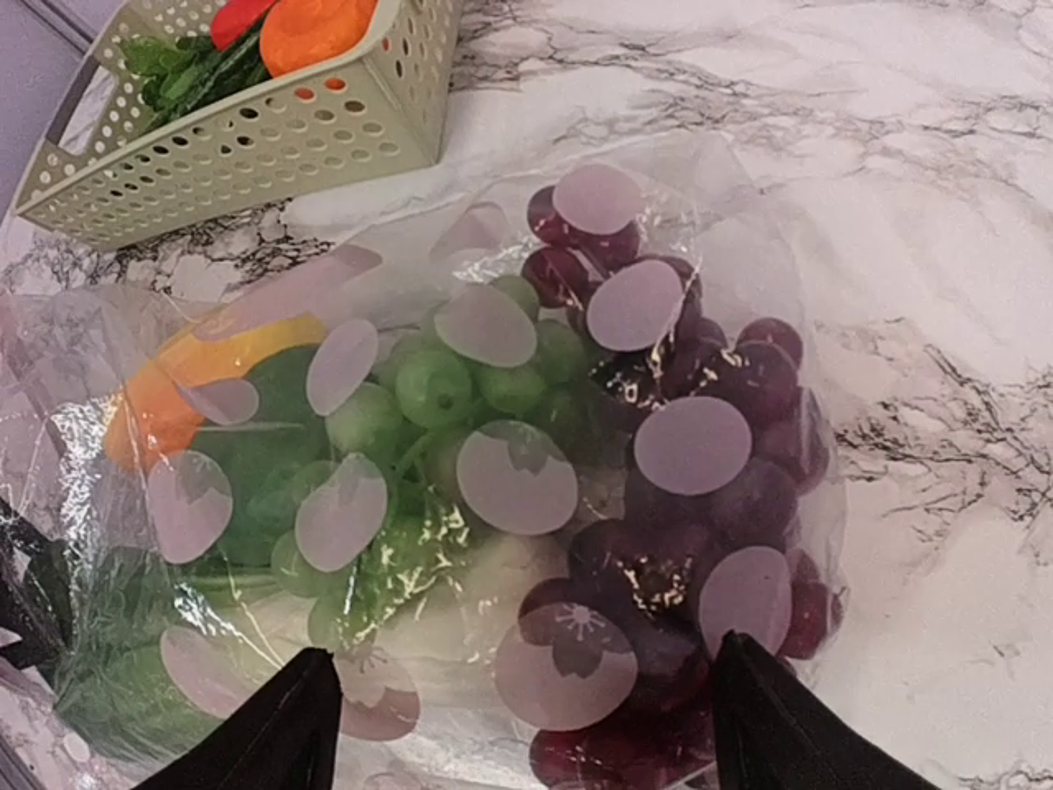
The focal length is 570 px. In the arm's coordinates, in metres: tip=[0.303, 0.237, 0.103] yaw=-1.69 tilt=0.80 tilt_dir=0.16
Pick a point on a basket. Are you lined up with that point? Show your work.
Basket: pixel (359, 116)
Spot straight below the gripper: (597, 620)
Gap right in the image: about -0.079 m
Gap up in the image: about 0.191 m
Image right, in the arm's axes = (cos(yaw), sin(yaw)) = (cos(-1.69), sin(-1.69)) = (-0.119, -0.993)
Image up, in the arm's axes = (-sin(yaw), cos(yaw)) = (0.993, -0.119)
Move = gap right * image right + gap up * image up = -0.079 * (-0.119, -0.993) + 0.191 * (0.993, -0.119) = (0.199, 0.056) m
New position = tip + move = (0.303, 0.237) + (0.199, 0.056) = (0.502, 0.293) m
Length of the move = sqrt(0.199^2 + 0.056^2) = 0.207 m
Lined up (within 0.02 m)? 0.207 >= 0.02, so no
